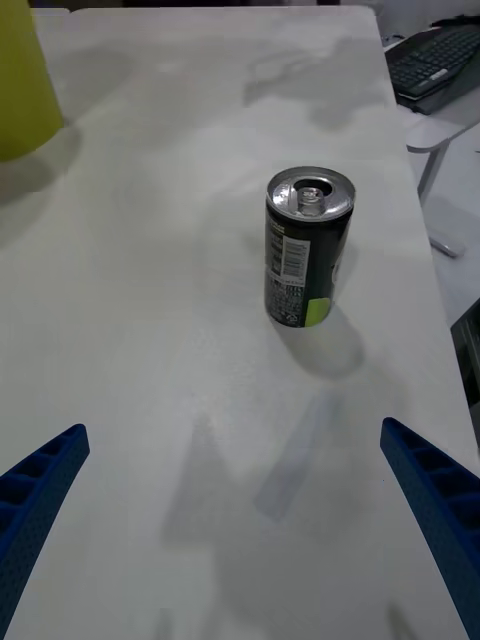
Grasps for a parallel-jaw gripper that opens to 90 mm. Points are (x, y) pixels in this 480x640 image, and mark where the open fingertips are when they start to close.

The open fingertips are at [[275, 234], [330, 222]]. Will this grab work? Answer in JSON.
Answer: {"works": false, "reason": "too_narrow"}

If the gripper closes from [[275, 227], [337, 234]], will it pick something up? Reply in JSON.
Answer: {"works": false, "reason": "too_narrow"}

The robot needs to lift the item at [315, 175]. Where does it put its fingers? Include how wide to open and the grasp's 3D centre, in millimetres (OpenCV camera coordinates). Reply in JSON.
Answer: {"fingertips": [[250, 226], [364, 236]], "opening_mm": 74, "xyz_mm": [44, -59, 254]}

